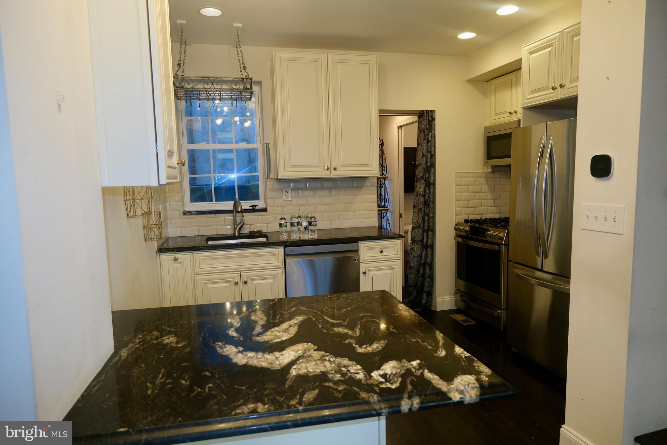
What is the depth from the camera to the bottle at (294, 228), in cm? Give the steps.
Edge pixels: (293, 214), (295, 239)
True size parallel to the image plane ≈ 20.2 cm
Size in the image = √((295 - 293)² + (239 - 214)²) = 25 px
Focal length ≈ 430 px
Depth = focal length · true size / size in the image = 430 · 20.2 / 25 = 347.4 cm
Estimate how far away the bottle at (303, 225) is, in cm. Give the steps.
Edge pixels: (302, 214), (304, 239)
True size parallel to the image plane ≈ 20.2 cm
Size in the image = √((304 - 302)² + (239 - 214)²) = 25 px
Depth = focal length · true size / size in the image = 430 · 20.2 / 25 = 347.4 cm
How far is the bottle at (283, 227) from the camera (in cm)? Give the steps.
Edge pixels: (282, 215), (284, 239)
True size parallel to the image plane ≈ 19.8 cm
Size in the image = √((284 - 282)² + (239 - 215)²) = 24 px
Depth = focal length · true size / size in the image = 430 · 19.8 / 24 = 354.8 cm
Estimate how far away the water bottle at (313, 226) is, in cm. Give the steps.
Edge pixels: (312, 214), (312, 238)
True size parallel to the image plane ≈ 19.6 cm
Size in the image = 238 - 214 = 24 px
Depth = focal length · true size / size in the image = 430 · 19.6 / 24 = 351.2 cm
